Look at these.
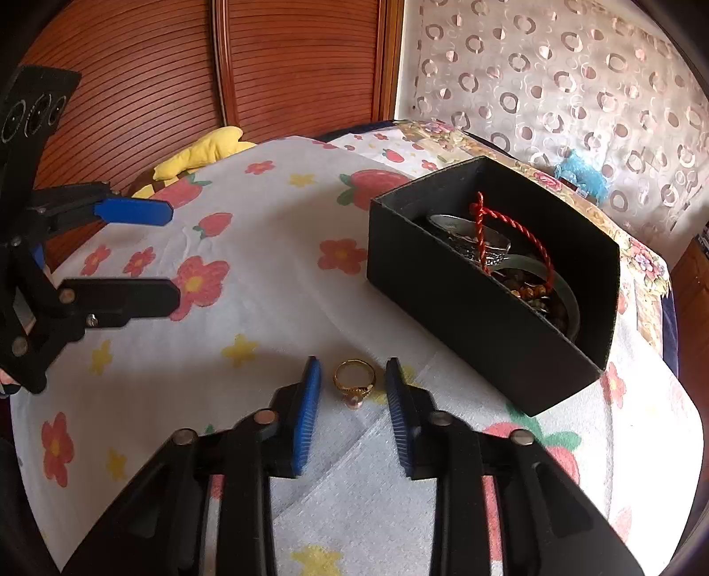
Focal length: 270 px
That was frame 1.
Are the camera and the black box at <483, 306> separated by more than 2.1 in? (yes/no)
yes

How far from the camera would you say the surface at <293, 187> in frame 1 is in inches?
about 9 in

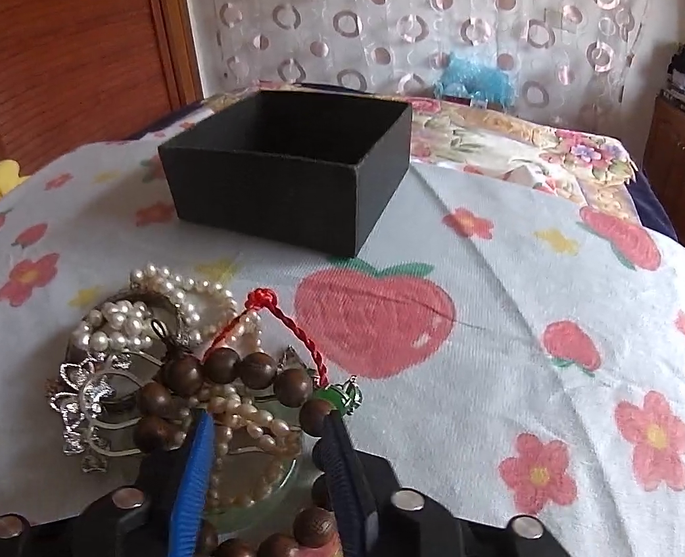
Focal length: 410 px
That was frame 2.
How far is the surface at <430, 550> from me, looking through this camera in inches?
about 2 in

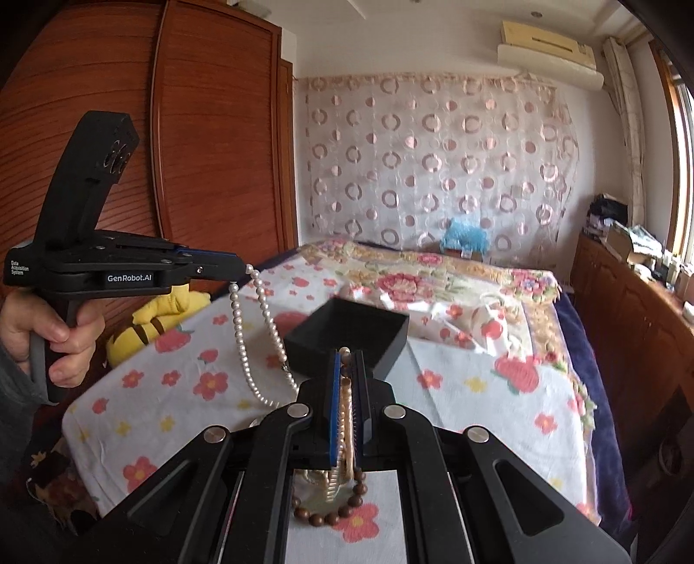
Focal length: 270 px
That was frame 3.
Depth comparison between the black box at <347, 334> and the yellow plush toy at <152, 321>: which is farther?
the yellow plush toy

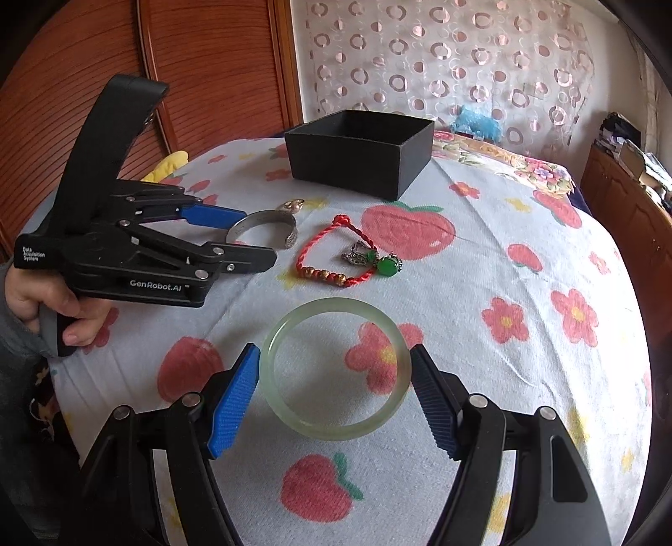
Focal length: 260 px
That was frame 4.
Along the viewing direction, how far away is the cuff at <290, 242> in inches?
about 8 in

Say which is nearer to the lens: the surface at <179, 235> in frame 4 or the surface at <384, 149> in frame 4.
the surface at <384, 149> in frame 4

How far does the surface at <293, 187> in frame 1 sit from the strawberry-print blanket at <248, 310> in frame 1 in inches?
about 5 in

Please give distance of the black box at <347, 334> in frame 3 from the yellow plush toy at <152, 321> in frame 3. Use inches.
about 22 in

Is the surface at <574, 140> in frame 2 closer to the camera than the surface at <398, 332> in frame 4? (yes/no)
no

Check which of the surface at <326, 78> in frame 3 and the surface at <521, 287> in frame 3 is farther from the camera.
the surface at <326, 78> in frame 3

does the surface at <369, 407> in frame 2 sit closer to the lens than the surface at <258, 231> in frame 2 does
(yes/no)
yes

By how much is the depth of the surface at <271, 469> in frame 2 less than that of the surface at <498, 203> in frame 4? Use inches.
4 in

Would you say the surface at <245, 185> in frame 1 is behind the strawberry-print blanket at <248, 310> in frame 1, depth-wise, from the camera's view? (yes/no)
yes

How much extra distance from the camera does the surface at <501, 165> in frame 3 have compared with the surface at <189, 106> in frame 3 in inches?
about 33 in

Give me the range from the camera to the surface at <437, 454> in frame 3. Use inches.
about 2 in

